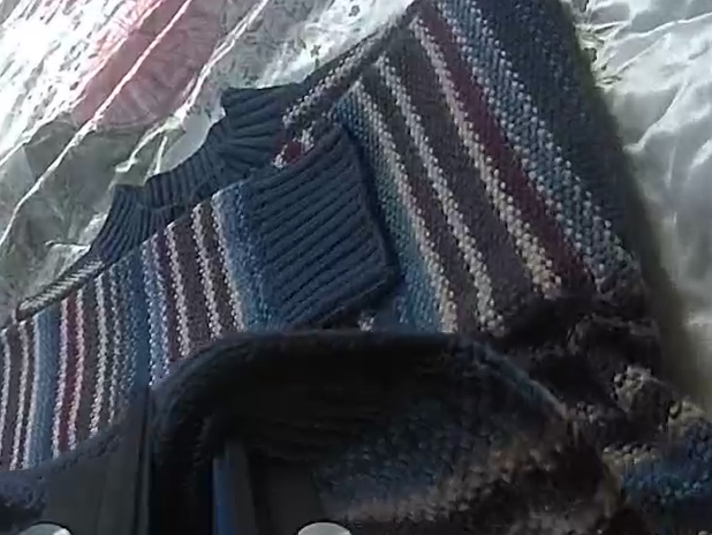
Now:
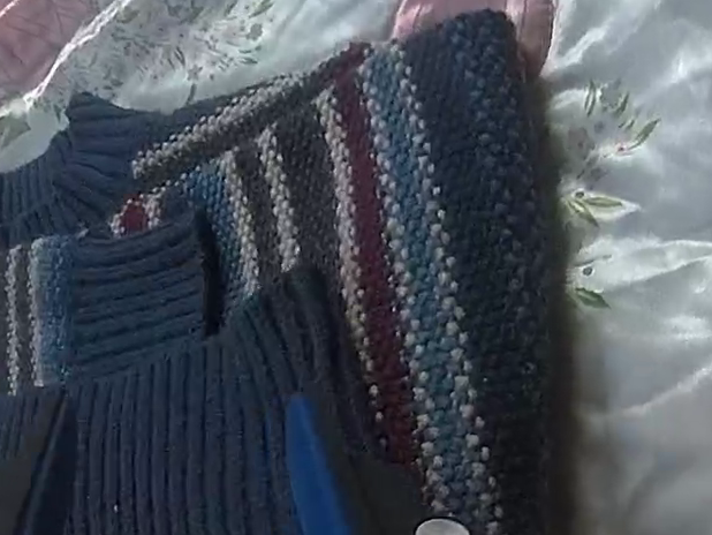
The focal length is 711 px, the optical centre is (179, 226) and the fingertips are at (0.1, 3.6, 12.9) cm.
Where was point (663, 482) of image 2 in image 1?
[686, 156]
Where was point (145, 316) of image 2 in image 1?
[318, 205]
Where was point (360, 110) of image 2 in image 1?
[439, 19]
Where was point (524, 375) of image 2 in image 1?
[591, 143]
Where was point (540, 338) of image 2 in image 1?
[590, 117]
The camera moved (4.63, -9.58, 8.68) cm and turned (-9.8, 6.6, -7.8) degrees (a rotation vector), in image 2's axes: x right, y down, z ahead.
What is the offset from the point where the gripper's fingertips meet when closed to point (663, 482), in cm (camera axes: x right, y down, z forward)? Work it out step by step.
In image 1: (686, 156)
Lens distortion: too large to triangulate
Depth by eye: about 12.9 cm
Right of the camera: about 11.3 cm
Down from the camera: about 5.9 cm
Offset = (right, down, depth) - fingertips = (11.3, 5.9, 12.9) - (0.1, 3.6, 12.9) = (11.2, 2.3, 0.0) cm
Between the fingers? no
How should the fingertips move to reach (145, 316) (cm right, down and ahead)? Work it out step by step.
In image 1: (318, 205)
Lens distortion: small
With the camera's turn undone = (318, 205) rotated by (9.8, -6.6, 7.8) degrees = (246, 97)
Parallax in y = 97 - 316 = -219 px
Pixels from centre = 97 - 226 = -129 px
Depth = (focal length * move down - pixels from centre * move ahead) / parallax = (711 * (-9.58) - (-129) * 8.68) / (-219) = (-6811.38 - (-1119.72)) / (-219) = -5691.66 / (-219) = 26.0 cm
Right of the camera = (x - centre x) * depth / focal length = (145 - 179) * 26.0 / 711 = -1.2 cm
Down from the camera = (y - centre y) * depth / focal length = (316 - 226) * 26.0 / 711 = 3.3 cm
Offset = (right, down, depth) - fingertips = (-1.2, 3.3, 26.0) - (0.1, 3.6, 12.9) = (-1.3, -0.3, 13.1) cm
Between the fingers? no
